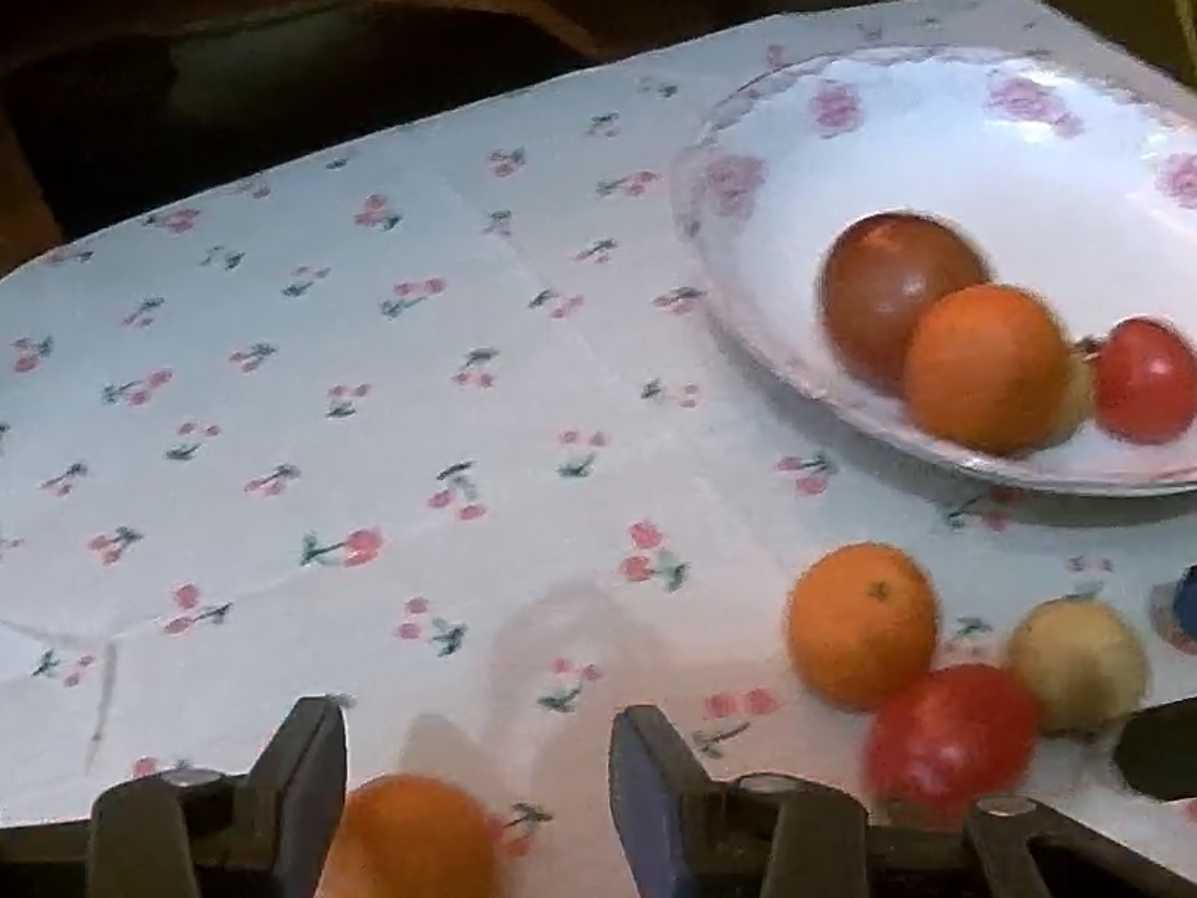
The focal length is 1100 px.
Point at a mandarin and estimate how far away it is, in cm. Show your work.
Position in the image: (862, 620)
Endpoints: (861, 543), (861, 710)
Size in the image = 710 − 543 = 167 px
Actual size ≈ 3.1 cm
Distance from the camera = focal length × actual size ÷ size in the image = 1100 × 3.1 ÷ 167 = 20.4 cm
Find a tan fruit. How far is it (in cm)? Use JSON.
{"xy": [1077, 660], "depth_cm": 17.8}
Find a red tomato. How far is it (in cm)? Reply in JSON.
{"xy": [953, 741], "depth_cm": 17.0}
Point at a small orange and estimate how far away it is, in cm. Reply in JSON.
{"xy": [411, 860], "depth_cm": 16.2}
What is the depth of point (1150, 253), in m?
0.268
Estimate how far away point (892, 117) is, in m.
0.305
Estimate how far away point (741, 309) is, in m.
0.239
